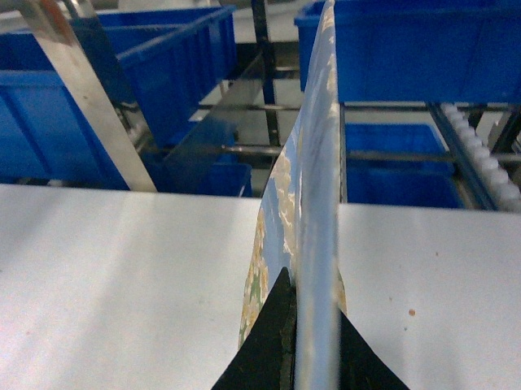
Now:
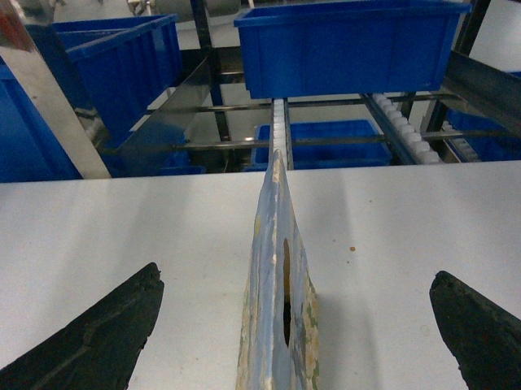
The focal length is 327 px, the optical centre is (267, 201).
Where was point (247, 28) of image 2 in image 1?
[307, 28]
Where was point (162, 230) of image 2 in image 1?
[203, 259]
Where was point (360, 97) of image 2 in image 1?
[425, 105]
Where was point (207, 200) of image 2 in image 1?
[252, 229]
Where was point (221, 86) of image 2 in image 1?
[275, 81]
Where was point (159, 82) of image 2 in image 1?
[211, 78]
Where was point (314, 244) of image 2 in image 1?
[367, 299]
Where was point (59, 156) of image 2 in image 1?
[109, 160]
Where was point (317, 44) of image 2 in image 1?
[384, 47]
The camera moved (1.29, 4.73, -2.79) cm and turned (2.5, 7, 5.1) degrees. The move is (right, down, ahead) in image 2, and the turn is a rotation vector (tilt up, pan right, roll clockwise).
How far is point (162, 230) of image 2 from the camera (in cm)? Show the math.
Match in image 1: (203, 259)
Lens distortion: small
Without the rotation = (203, 259) rotated by (-2.5, -7, -5.1) degrees = (166, 283)
Shift in y = 283 - 230 = 53 px
Pixels from centre = 283 - 201 = 82 px
Depth = (focal length * move down - pixels from centre * move ahead) / shift = (327 * 4.73 - 82 * (-2.79)) / 53 = (1546.71 - (-228.78)) / 53 = 1775.49 / 53 = 33.5 cm
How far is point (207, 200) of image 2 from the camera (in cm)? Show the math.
Match in image 1: (252, 229)
Lens distortion: small
Without the rotation = (252, 229) rotated by (-2.5, -7, -5.1) degrees = (215, 247)
Shift in y = 247 - 200 = 47 px
Pixels from centre = 247 - 201 = 46 px
Depth = (focal length * move down - pixels from centre * move ahead) / shift = (327 * 4.73 - 46 * (-2.79)) / 47 = (1546.71 - (-128.34)) / 47 = 1675.05 / 47 = 35.6 cm
